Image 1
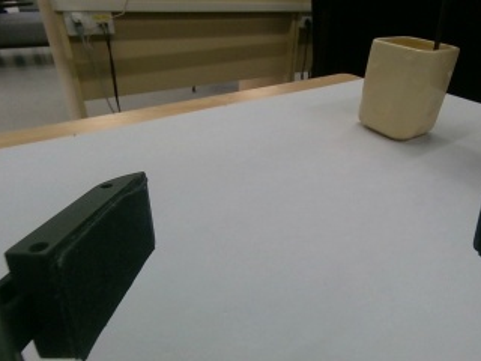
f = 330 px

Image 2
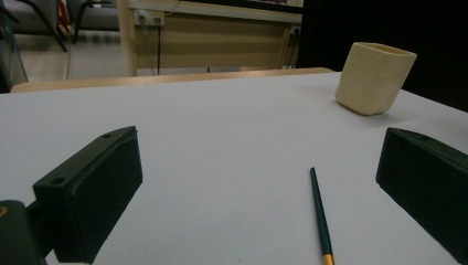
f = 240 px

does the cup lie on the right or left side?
right
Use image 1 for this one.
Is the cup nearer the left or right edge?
right
